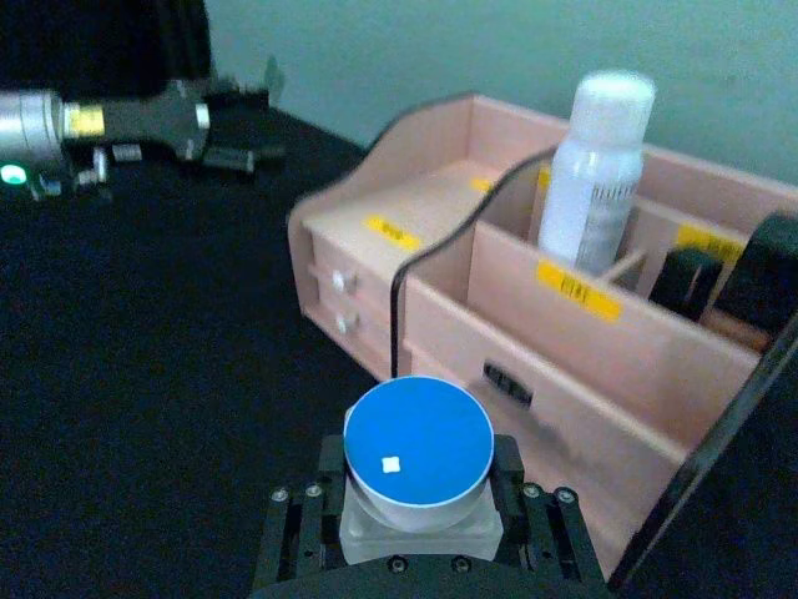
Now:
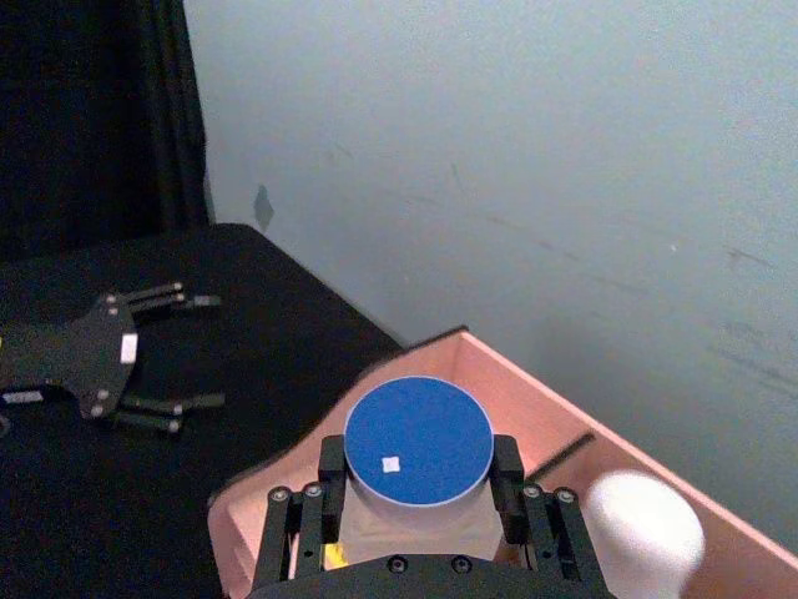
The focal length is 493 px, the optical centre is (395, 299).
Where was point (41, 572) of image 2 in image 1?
[155, 310]
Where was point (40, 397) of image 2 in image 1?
[139, 151]
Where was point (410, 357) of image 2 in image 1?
[434, 112]
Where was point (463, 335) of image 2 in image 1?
[474, 100]
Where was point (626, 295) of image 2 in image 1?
[609, 51]
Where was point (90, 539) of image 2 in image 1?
[186, 293]
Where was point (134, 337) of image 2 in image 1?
[205, 110]
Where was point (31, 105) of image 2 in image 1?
out of view
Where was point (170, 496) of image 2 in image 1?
[241, 267]
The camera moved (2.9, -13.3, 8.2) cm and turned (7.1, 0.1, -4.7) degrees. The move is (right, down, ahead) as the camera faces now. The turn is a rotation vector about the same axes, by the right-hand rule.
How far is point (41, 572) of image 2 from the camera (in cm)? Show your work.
Match in image 1: (155, 310)
Lens distortion: small
Without the rotation = (155, 310) rotated by (-7.1, -0.1, 4.7) degrees = (149, 352)
Parallax in y = 352 − 572 = -220 px
Pixels from centre = 352 − 299 = 53 px
Depth = (focal length × move down − pixels from centre × move ahead) ÷ parallax = (493 × (-13.3) − 53 × 8.2) ÷ (-220) = (-6556.9 − 434.6) ÷ (-220) = -6991.5 ÷ (-220) = 31.8 cm
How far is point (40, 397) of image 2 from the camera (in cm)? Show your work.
Match in image 1: (139, 151)
Lens distortion: small
Without the rotation = (139, 151) rotated by (-7.1, -0.1, 4.7) degrees = (156, 196)
Parallax in y = 196 − 397 = -201 px
Pixels from centre = 196 − 299 = -103 px
Depth = (focal length × move down − pixels from centre × move ahead) ÷ parallax = (493 × (-13.3) − (-103) × 8.2) ÷ (-201) = (-6556.9 − (-844.6)) ÷ (-201) = -5712.3 ÷ (-201) = 28.4 cm
